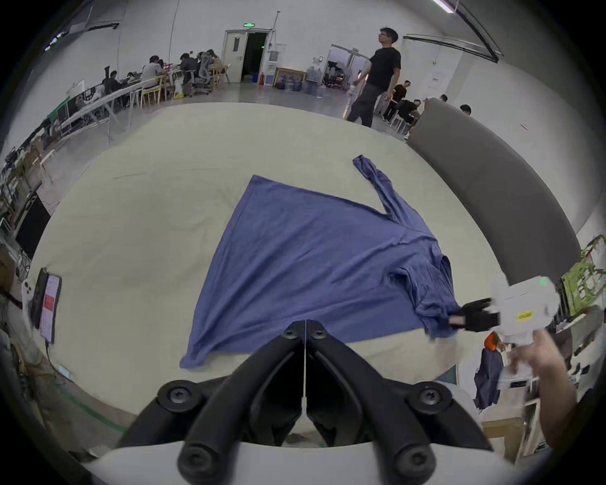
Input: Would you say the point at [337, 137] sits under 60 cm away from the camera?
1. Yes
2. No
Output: 2. No
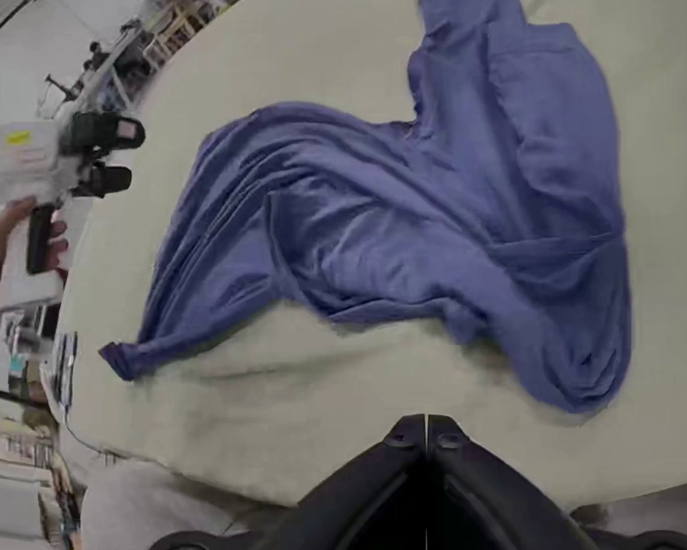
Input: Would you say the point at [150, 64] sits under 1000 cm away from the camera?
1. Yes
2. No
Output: 1. Yes
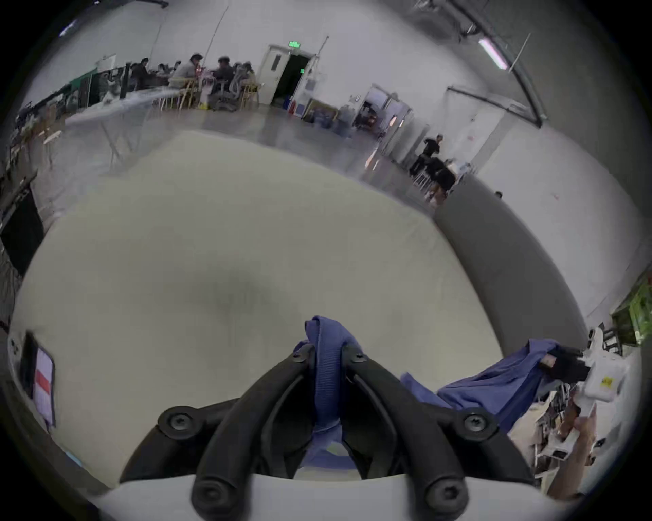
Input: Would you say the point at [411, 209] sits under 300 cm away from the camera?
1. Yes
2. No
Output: 1. Yes
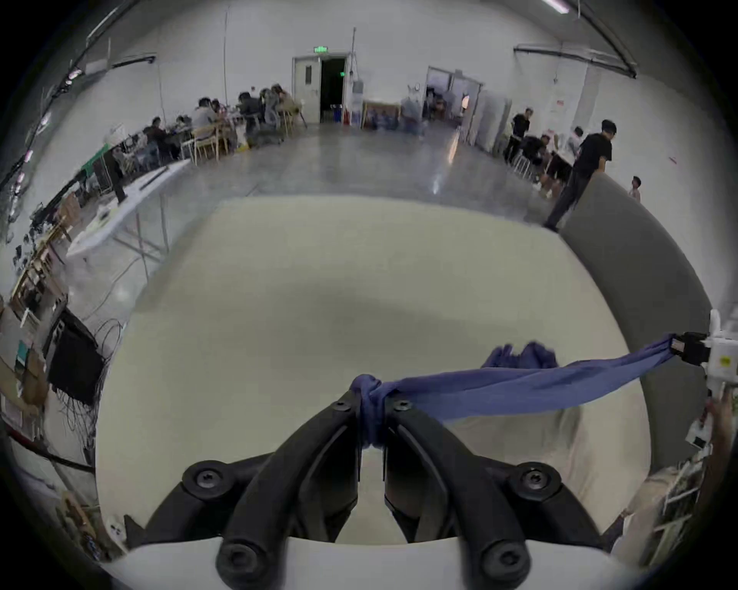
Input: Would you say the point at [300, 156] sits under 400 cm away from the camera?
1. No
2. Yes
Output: 2. Yes
